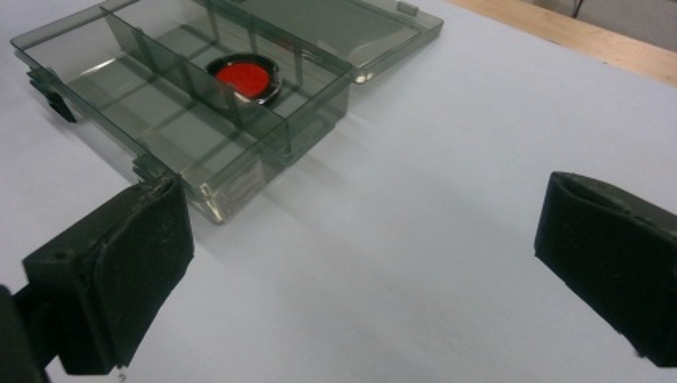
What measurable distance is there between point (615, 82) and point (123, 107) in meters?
0.393

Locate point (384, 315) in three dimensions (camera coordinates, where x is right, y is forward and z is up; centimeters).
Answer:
(2.3, 17.7, -6.3)

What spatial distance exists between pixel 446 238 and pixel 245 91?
0.178m

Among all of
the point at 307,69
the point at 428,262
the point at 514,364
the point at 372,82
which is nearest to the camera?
the point at 514,364

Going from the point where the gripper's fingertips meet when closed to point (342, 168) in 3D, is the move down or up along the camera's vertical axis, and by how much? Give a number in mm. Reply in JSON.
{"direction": "up", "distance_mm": 22}

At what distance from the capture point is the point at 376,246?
19.9 centimetres

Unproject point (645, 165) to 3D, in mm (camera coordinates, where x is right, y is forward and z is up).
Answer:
(209, 234, 18)

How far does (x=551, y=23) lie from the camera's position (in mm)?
370

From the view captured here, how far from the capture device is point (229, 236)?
0.201 meters

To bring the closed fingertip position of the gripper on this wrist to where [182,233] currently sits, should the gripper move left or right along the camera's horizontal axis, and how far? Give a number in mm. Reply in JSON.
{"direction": "left", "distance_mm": 45}

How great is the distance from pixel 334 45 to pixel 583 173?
8.62 inches

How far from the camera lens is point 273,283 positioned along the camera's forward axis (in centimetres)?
18.6

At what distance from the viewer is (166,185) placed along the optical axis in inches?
2.97

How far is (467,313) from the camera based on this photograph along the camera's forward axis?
177 mm

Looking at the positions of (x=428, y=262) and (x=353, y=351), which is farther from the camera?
(x=428, y=262)

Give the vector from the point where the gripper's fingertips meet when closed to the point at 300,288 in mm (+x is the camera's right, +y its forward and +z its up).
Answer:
(-28, 73, -45)

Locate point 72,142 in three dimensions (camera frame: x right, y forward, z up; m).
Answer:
(-0.184, 0.238, 0.034)

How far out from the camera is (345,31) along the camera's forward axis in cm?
32.2

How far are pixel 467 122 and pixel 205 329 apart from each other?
0.220 meters

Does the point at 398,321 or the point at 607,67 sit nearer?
the point at 398,321

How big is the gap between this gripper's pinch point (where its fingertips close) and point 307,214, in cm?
10.2

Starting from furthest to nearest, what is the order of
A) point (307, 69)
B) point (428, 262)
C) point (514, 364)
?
point (307, 69), point (428, 262), point (514, 364)

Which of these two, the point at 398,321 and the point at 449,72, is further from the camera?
the point at 449,72

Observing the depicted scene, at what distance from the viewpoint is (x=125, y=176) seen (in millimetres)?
223

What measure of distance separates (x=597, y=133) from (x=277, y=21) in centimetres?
28.6

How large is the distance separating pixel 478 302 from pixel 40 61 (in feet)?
1.086

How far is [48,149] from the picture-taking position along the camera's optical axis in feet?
0.769
